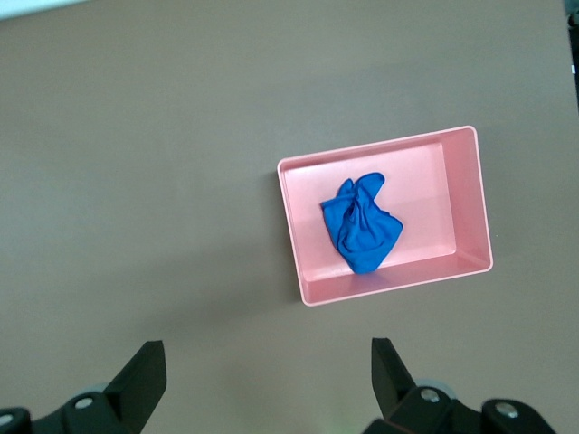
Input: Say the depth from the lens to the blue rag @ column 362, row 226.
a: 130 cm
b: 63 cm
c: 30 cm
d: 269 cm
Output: b
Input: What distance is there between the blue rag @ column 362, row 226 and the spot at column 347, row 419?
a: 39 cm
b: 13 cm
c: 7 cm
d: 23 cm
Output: a
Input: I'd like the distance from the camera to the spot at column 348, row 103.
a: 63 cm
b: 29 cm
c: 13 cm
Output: a
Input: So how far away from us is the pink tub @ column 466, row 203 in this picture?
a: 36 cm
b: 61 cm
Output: b
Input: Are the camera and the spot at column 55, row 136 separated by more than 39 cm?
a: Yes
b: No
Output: a
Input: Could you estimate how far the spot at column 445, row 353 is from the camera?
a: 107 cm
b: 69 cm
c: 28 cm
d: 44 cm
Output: b
